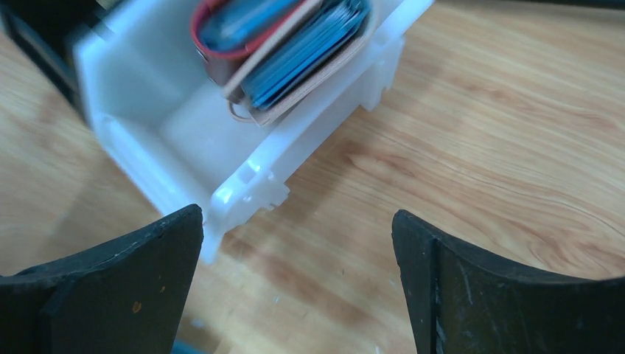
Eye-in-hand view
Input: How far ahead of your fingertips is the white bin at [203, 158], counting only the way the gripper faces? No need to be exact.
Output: Approx. 7 centimetres
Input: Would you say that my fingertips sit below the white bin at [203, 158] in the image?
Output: Yes
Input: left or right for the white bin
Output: Left
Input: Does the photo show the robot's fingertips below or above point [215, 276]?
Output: Above
